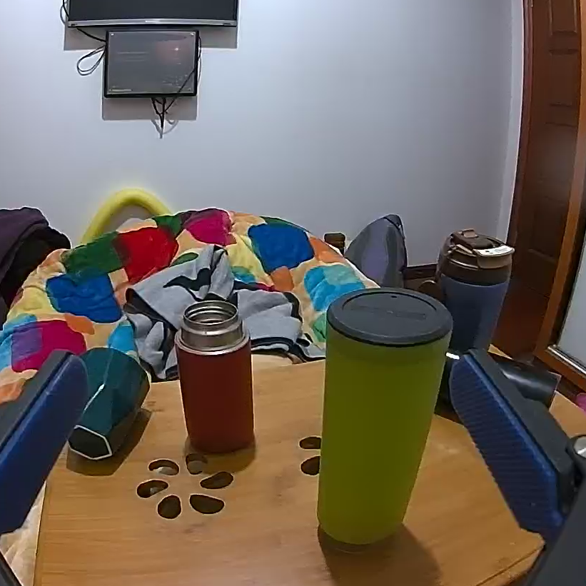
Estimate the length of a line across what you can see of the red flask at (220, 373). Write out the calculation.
Physical size ≈ 5.9 cm
Opposite edges: (179, 379), (252, 370)
Size in the image = √((252 − 179)² + (379 − 370)²) = 74 px
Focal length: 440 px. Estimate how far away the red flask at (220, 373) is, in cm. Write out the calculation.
Distance from the camera = focal length × physical size / size in the image = 440 × 5.9 / 74 = 35.1 cm
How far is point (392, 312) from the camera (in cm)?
21.5
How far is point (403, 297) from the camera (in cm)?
23.2
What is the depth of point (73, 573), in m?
0.21
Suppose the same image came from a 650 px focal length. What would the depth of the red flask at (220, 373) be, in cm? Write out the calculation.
Distance from the camera = focal length × physical size / size in the image = 650 × 5.9 / 74 = 51.8 cm
